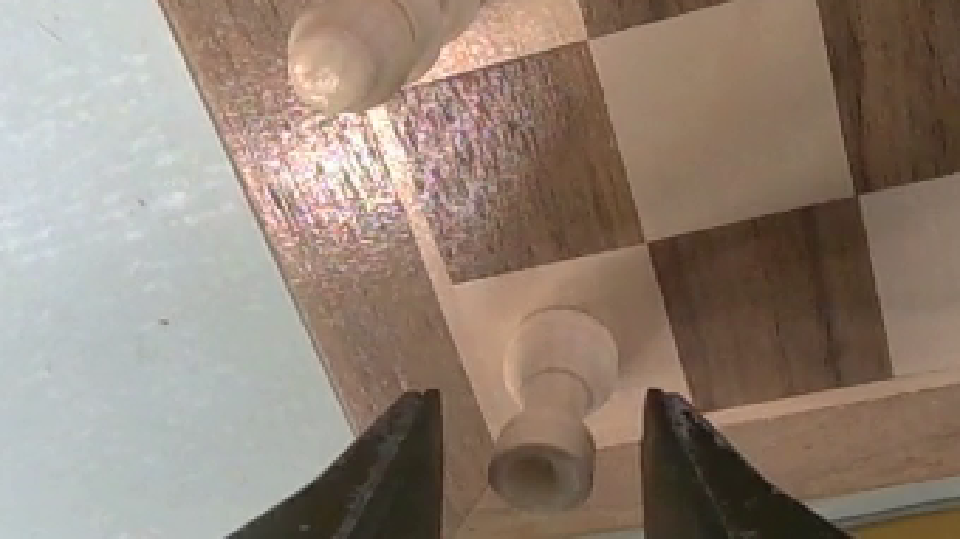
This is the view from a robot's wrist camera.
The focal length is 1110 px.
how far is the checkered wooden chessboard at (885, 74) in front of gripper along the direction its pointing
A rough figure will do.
3 centimetres

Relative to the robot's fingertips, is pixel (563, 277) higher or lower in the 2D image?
higher

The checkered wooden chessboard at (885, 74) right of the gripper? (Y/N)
Y

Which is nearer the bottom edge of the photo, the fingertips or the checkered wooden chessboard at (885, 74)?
the fingertips

